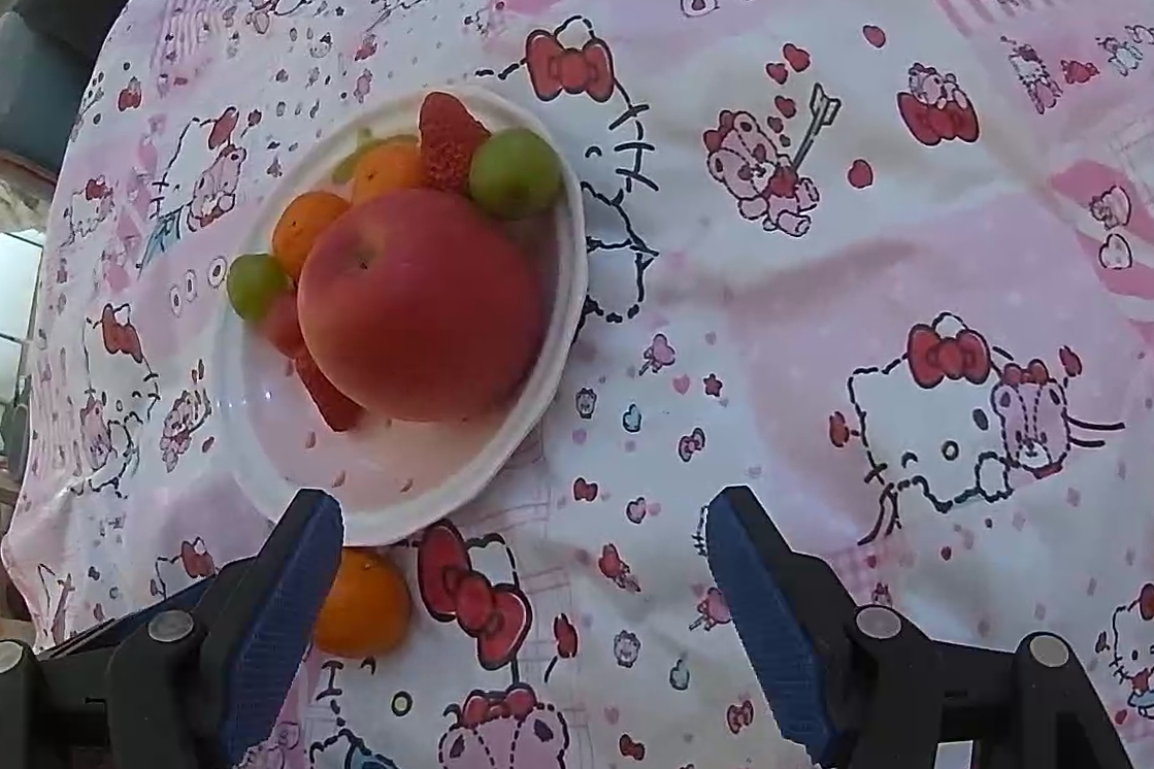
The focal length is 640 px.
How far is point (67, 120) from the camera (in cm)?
50.5
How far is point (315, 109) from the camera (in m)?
0.333
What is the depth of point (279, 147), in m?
0.340
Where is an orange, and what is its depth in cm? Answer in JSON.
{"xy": [368, 604], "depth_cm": 20.1}
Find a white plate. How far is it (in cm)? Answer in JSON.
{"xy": [396, 478], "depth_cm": 24.0}
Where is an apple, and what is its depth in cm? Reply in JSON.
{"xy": [420, 306], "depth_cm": 18.9}
